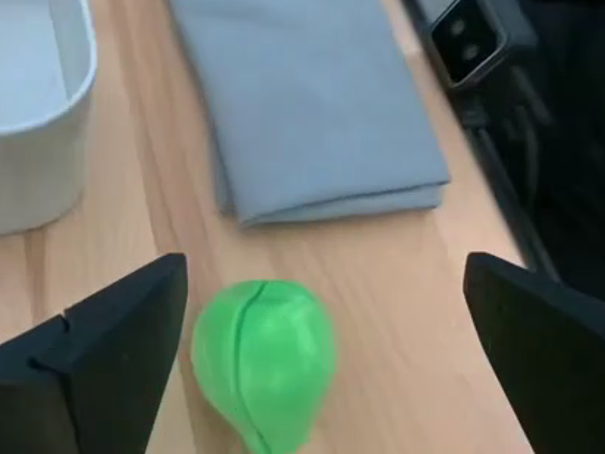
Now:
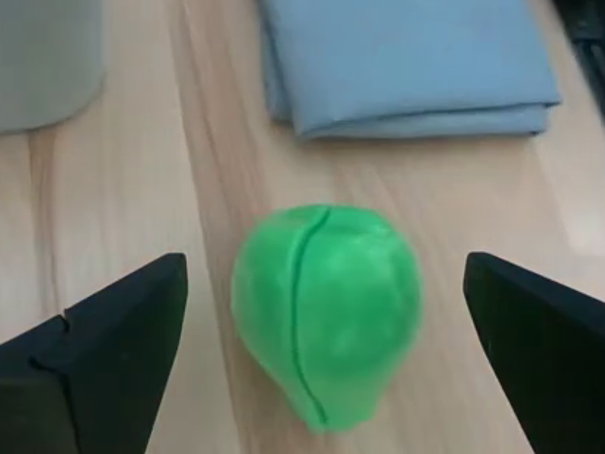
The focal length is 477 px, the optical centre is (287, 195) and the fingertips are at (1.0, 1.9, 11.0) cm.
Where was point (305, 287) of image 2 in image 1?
[245, 345]
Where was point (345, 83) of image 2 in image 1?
[278, 178]
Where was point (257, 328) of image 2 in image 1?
[212, 381]
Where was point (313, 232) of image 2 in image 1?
[250, 304]
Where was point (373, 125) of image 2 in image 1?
[302, 211]
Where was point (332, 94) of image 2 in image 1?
[267, 188]
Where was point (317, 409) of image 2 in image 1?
[261, 439]
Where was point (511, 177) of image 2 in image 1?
[416, 243]
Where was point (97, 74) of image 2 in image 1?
[79, 182]
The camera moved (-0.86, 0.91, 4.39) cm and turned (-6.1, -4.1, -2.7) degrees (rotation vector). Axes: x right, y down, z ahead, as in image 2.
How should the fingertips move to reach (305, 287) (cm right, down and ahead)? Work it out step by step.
In image 1: (245, 345)
Lens distortion: small
Corrected for the turn = (245, 345) rotated by (6.1, 4.1, 2.7) degrees = (274, 289)
Shift in x = 274 − 305 = -31 px
Pixels from centre = 274 − 287 = -13 px
Depth = (focal length × move right − pixels from centre × move ahead) ÷ shift = (477 × (-0.86) − (-13) × 4.39) ÷ (-31) = (-410.22 − (-57.07)) ÷ (-31) = -353.15 ÷ (-31) = 11.4 cm
Right of the camera = (x − centre x) × depth ÷ focal length = (305 − 287) × 11.4 ÷ 477 = 0.4 cm
Down from the camera = (y − centre y) × depth ÷ focal length = (287 − 195) × 11.4 ÷ 477 = 2.2 cm
From the fingertips = (right, down, depth) − fingertips = (0.4, 2.2, 11.4) − (1.0, 1.9, 11.0) = (-0.6, 0.3, 0.4) cm
Between the fingers? yes
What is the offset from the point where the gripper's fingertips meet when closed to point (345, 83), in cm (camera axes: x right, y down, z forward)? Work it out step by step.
In image 1: (278, 178)
Lens distortion: small
Corrected for the turn = (278, 178) rotated by (6.1, 4.1, 2.7) degrees = (314, 127)
Shift in y = 127 − 83 = 44 px
Pixels from centre = 127 − 195 = -68 px
Depth = (focal length × move down − pixels from centre × move ahead) ÷ shift = (477 × 0.91 − (-68) × 4.39) ÷ 44 = (434.07 − (-298.52)) ÷ 44 = 732.59 ÷ 44 = 16.6 cm
Right of the camera = (x − centre x) × depth ÷ focal length = (345 − 287) × 16.6 ÷ 477 = 2.0 cm
Down from the camera = (y − centre y) × depth ÷ focal length = (83 − 195) × 16.6 ÷ 477 = -3.9 cm
From the fingertips = (right, down, depth) − fingertips = (2.0, -3.9, 16.6) − (1.0, 1.9, 11.0) = (1.0, -5.8, 5.6) cm
Between the fingers? no
